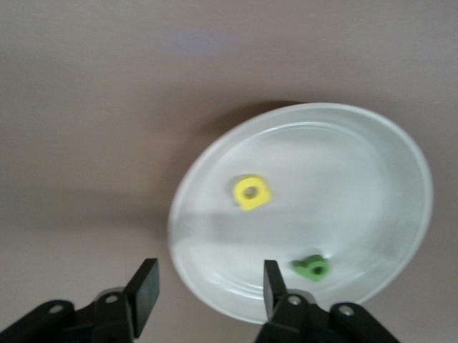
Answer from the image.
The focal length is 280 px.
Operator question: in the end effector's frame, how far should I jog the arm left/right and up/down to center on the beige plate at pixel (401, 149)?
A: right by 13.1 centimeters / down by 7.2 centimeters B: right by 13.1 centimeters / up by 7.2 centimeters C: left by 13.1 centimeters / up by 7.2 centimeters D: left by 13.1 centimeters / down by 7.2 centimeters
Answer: B
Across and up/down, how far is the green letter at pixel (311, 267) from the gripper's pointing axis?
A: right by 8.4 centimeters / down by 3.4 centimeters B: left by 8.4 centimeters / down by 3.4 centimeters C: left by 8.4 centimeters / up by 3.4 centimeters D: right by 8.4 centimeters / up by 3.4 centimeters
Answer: A
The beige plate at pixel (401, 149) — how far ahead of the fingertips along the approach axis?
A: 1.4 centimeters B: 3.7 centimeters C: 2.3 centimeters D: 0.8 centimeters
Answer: B
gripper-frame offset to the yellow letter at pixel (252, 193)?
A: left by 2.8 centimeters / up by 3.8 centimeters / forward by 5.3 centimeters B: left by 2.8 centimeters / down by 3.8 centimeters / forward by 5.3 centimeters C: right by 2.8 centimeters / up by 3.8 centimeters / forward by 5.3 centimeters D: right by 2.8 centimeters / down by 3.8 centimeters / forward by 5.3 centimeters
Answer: C
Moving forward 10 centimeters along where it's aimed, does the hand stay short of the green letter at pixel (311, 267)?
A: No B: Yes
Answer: A
